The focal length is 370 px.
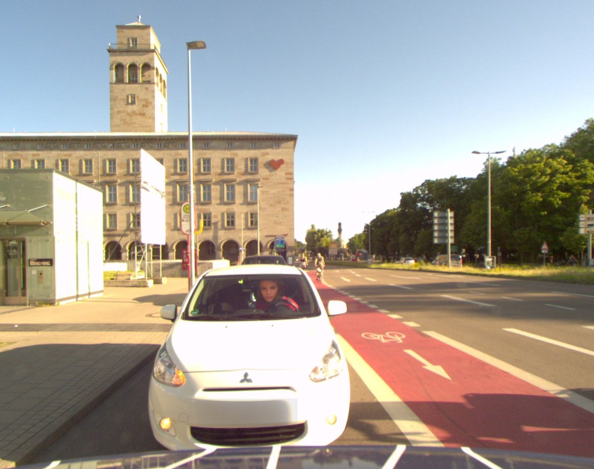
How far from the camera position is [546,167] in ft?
183

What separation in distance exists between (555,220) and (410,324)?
230ft

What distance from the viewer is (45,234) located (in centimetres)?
1083

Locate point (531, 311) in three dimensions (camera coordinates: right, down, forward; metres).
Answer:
(6.29, 2.12, 10.20)

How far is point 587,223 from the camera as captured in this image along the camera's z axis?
32760mm

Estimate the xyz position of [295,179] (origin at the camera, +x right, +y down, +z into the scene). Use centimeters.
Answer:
(-49, -821, 5687)

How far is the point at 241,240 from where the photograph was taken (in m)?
55.7

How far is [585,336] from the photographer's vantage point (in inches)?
283

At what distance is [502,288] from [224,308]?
15.4m

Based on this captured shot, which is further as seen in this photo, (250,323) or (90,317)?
(90,317)

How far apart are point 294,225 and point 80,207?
44330mm

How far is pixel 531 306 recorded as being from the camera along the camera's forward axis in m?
11.3

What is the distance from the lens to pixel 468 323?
28.6 feet

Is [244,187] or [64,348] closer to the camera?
[64,348]

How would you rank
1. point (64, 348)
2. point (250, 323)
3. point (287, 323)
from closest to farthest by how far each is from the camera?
1. point (250, 323)
2. point (287, 323)
3. point (64, 348)

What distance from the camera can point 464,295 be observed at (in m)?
14.1

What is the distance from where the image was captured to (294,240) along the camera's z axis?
56284 mm

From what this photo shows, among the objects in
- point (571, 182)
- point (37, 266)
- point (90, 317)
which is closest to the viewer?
point (90, 317)

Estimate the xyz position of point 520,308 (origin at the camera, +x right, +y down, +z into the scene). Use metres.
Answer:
(6.31, 2.14, 10.72)

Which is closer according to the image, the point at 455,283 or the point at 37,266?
the point at 37,266

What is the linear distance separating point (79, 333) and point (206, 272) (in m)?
20.3

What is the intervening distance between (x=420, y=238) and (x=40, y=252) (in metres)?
72.2

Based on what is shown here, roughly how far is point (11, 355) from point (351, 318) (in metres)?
7.35
